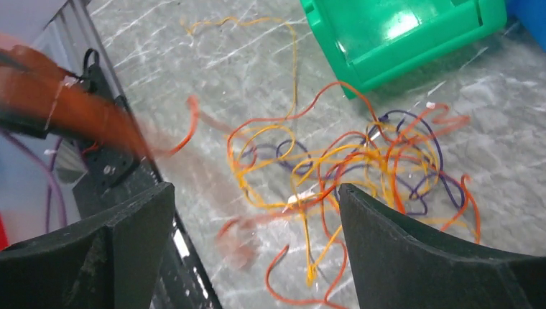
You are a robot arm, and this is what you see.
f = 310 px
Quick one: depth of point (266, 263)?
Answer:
Approximately 283 millimetres.
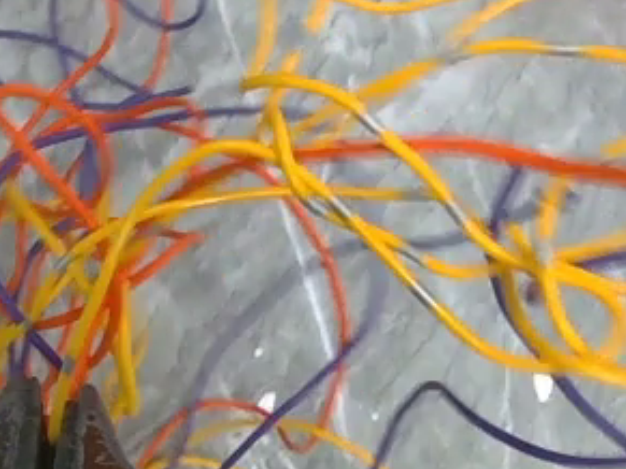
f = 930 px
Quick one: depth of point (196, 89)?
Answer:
Approximately 279 millimetres.
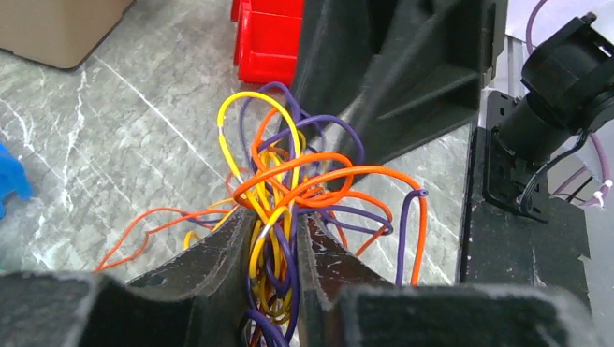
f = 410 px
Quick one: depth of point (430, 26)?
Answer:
Approximately 149 millimetres.
